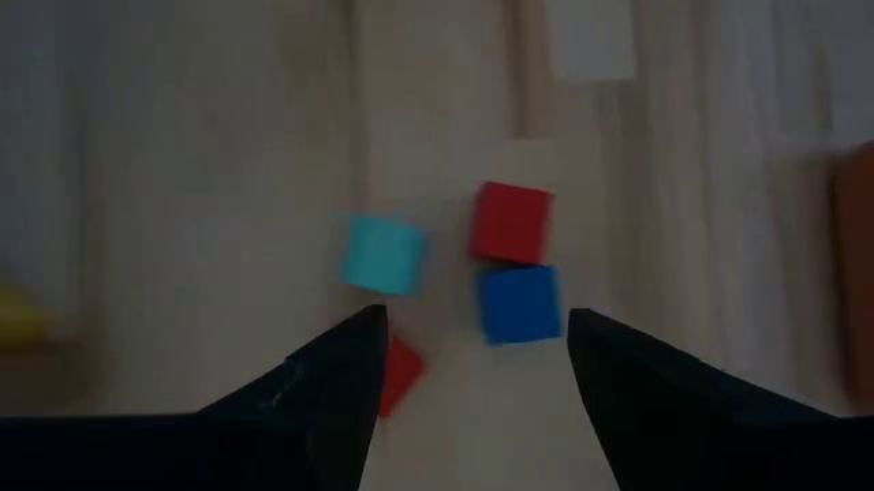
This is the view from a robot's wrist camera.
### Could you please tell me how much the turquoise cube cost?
I'm sorry, but I can't tell the price of the turquoise cube from the photo.

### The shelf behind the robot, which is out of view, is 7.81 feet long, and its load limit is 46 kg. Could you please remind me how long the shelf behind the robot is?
The shelf behind the robot is 7.81 feet long, according to the details you gave.

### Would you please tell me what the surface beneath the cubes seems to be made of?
The surface appears to be made of wood, as it has a light, grain-like pattern.

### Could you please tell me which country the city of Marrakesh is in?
Marrakesh is in Morocco.

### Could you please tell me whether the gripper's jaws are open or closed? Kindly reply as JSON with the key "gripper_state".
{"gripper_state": "open"}

